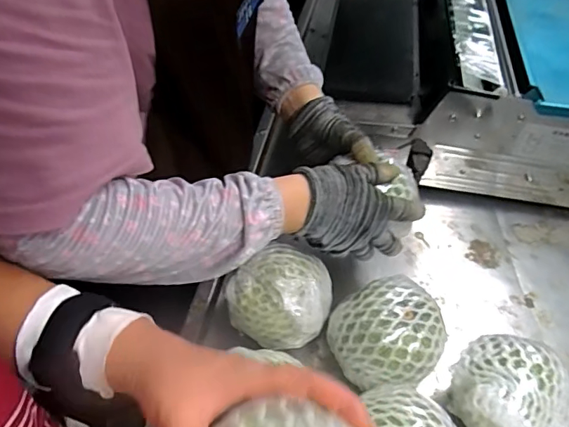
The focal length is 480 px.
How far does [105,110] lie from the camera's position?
32.5cm

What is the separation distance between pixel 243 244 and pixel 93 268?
0.117 m

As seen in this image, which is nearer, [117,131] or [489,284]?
[117,131]

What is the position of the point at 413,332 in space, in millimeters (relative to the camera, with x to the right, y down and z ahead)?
(118, 109, 435)

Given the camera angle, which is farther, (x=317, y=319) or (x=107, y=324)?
(x=317, y=319)

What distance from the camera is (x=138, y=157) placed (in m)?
0.365

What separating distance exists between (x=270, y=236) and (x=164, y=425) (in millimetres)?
206

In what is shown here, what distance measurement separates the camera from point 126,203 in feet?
1.165

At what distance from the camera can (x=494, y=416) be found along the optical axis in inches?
15.92

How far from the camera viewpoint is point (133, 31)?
376 mm

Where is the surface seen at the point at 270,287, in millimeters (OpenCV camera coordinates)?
(-14, 73, 471)

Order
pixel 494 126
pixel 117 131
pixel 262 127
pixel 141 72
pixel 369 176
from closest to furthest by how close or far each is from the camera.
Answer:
pixel 117 131 → pixel 141 72 → pixel 369 176 → pixel 494 126 → pixel 262 127

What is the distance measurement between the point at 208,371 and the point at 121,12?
26.5cm

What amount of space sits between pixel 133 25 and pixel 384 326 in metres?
0.329

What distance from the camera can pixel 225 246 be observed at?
15.80 inches

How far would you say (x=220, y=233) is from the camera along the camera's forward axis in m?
0.392

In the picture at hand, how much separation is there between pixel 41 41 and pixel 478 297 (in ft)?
1.705

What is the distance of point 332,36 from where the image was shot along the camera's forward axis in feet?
2.560

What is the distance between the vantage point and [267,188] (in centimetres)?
41.1

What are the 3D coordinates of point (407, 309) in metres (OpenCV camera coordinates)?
(0.116, 0.092, 0.450)

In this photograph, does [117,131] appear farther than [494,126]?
No

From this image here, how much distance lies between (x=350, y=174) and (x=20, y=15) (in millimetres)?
284

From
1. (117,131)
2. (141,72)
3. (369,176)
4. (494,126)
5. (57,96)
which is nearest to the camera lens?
(57,96)
